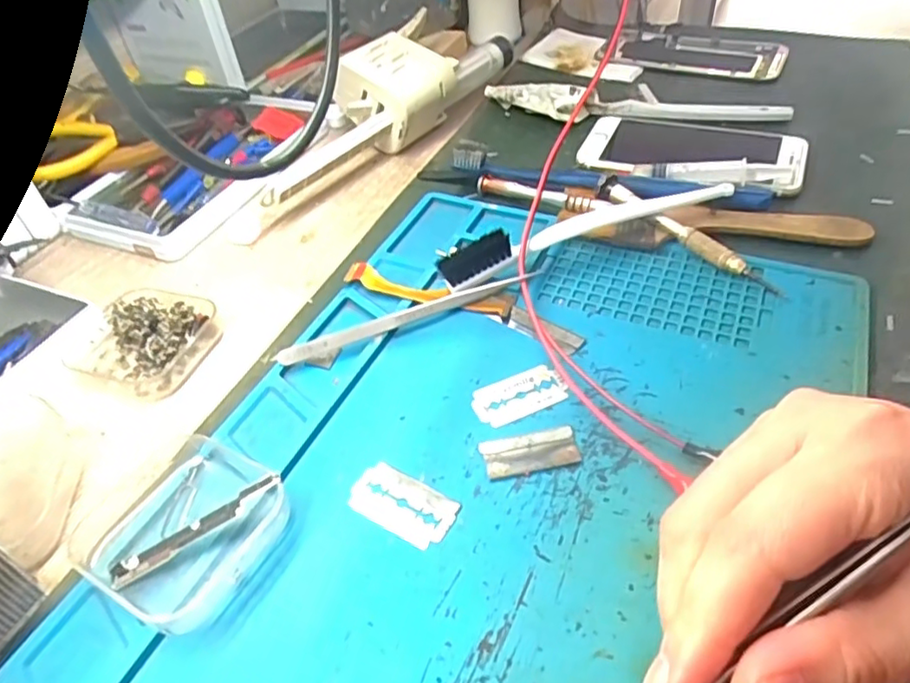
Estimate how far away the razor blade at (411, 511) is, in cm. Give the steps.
Edge pixels: (354, 482), (447, 533)
Actual span ~ 4.1 cm
Span in pixels = sqrt((447 - 354)**2 + (533 - 482)**2) = 106 px
Focal length ~ 620 px
Depth = focal length * actual span / span in pixels = 620 * 4.1 / 106 = 24.0 cm
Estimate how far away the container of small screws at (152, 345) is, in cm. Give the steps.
Edge pixels: (189, 295), (111, 391)
Actual span ~ 6.4 cm
Span in pixels = sqrt((189 - 111)**2 + (391 - 295)**2) = 124 px
Depth = focal length * actual span / span in pixels = 620 * 6.4 / 124 = 32.0 cm
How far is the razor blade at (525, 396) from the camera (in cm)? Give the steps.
Edge pixels: (475, 414), (560, 380)
Actual span ~ 4.0 cm
Span in pixels = sqrt((560 - 475)**2 + (414 - 380)**2) = 92 px
Depth = focal length * actual span / span in pixels = 620 * 4.0 / 92 = 27.0 cm
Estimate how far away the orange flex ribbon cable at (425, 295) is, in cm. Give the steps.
Edge pixels: (346, 273), (511, 310)
Actual span ~ 8.8 cm
Span in pixels = sqrt((511 - 346)**2 + (310 - 273)**2) = 169 px
Depth = focal length * actual span / span in pixels = 620 * 8.8 / 169 = 32.3 cm
